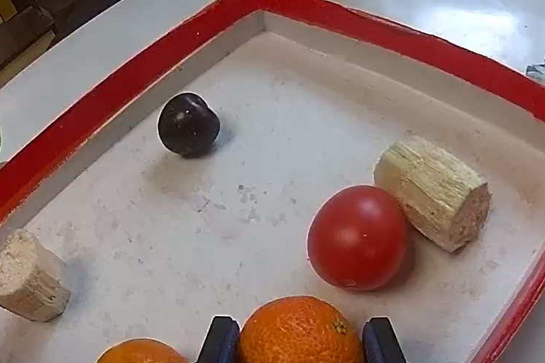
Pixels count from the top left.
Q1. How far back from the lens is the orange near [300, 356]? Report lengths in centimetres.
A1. The camera is separated from the orange near [300, 356] by 10.4cm.

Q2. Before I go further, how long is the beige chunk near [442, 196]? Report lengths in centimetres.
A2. A ruler laid along the beige chunk near [442, 196] would read about 4.1cm.

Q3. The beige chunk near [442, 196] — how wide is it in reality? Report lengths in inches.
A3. The beige chunk near [442, 196] is roughly 1.0in across.

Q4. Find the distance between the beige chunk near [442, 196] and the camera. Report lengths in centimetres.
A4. The beige chunk near [442, 196] is at a depth of 13.4cm.

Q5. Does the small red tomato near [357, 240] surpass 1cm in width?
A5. Yes

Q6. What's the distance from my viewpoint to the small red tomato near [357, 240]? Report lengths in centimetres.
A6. From the viewpoint of this photo, the small red tomato near [357, 240] is 13.3cm away.

